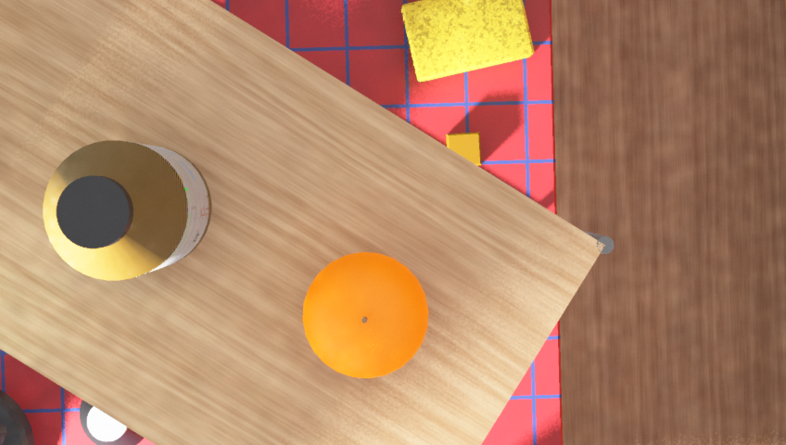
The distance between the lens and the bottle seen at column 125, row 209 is 0.8 m.
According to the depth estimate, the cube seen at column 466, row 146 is 1.5 m from the camera.
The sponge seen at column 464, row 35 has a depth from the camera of 1.5 m.
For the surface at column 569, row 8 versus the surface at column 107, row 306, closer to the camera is the surface at column 107, row 306.
